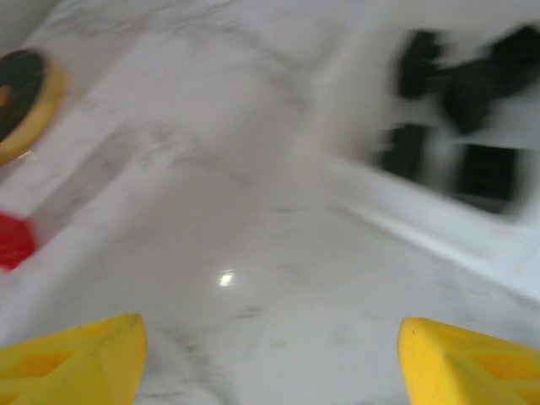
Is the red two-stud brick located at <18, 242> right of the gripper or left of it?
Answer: left
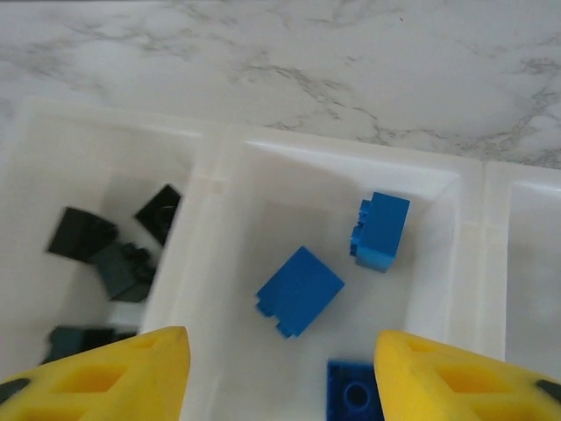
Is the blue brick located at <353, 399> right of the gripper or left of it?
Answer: right
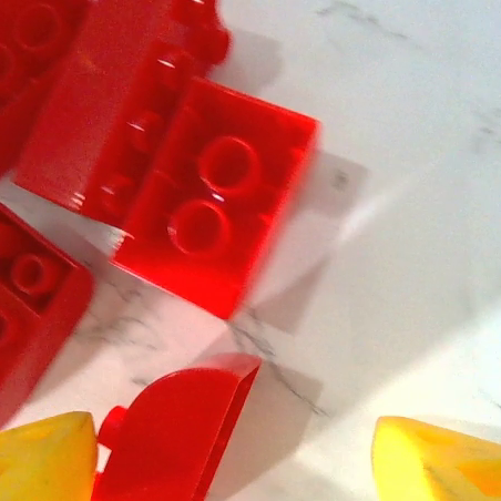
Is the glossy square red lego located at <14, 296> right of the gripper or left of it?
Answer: left
